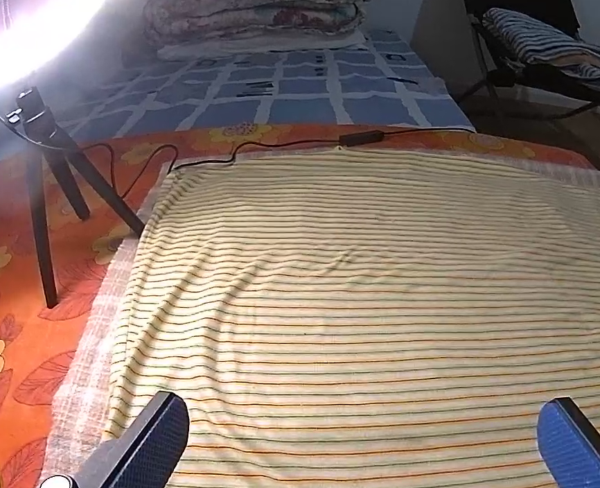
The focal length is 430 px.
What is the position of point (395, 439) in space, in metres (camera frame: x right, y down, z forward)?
(0.060, 0.127, 0.252)

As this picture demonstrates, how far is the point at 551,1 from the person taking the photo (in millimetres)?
1339

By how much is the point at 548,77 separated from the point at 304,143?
0.762 metres

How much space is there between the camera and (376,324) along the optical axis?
1.086 ft

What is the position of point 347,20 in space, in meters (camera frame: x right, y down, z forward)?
(0.132, -0.730, 1.253)

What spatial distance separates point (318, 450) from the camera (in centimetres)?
25.0

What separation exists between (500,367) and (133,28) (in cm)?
145.1

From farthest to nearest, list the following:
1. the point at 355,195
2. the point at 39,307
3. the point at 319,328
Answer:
the point at 355,195, the point at 39,307, the point at 319,328

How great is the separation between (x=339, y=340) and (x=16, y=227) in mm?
483

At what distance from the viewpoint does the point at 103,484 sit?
0.239 feet

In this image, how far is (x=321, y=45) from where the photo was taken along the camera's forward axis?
128.8 centimetres

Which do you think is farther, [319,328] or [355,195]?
[355,195]

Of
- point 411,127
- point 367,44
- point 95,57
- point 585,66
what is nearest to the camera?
point 411,127

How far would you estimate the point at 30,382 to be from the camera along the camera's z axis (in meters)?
0.309

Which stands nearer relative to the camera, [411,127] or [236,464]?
[236,464]

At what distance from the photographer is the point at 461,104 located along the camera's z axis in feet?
5.071

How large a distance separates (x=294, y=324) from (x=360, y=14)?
48.83 inches

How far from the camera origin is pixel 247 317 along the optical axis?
1.122 ft

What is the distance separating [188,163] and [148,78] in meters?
0.744

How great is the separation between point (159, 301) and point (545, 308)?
13.46 inches

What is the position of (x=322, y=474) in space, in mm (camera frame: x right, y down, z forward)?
(11, 142, 237)

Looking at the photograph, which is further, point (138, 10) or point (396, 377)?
point (138, 10)

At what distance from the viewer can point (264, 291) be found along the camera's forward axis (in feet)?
1.196
